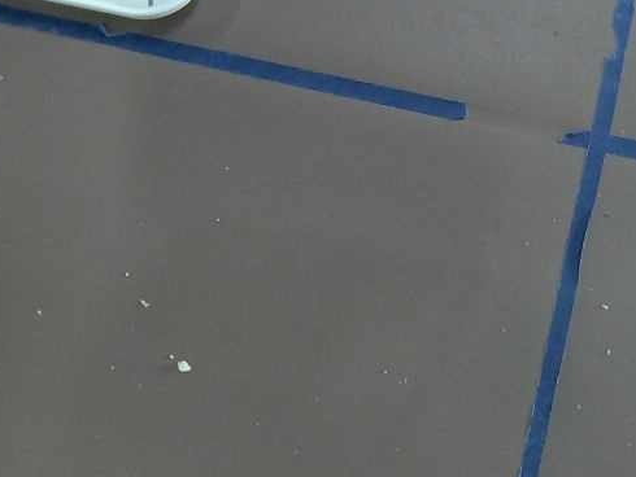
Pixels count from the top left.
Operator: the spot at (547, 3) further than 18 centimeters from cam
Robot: Yes
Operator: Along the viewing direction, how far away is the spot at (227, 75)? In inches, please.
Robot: 12.5 inches, roughly.
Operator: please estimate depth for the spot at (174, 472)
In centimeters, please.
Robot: That's 32.0 centimeters.
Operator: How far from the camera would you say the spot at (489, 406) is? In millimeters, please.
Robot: About 312 millimeters.
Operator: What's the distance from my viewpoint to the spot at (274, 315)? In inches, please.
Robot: Close to 12.5 inches.
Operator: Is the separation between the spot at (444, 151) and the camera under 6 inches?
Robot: No
